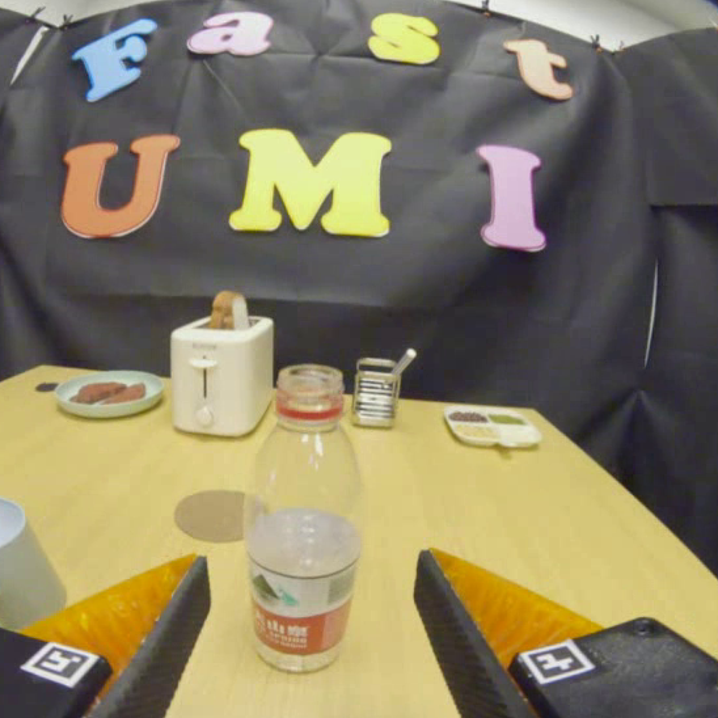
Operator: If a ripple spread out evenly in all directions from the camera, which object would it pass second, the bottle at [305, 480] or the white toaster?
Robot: the white toaster
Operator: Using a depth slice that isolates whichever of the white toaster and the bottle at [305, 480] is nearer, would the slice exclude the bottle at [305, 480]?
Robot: no
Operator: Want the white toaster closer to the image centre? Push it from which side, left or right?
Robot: left
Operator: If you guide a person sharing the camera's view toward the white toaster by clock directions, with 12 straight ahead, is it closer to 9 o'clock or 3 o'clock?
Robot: 9 o'clock
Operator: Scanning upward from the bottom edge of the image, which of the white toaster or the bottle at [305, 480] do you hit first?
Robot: the bottle
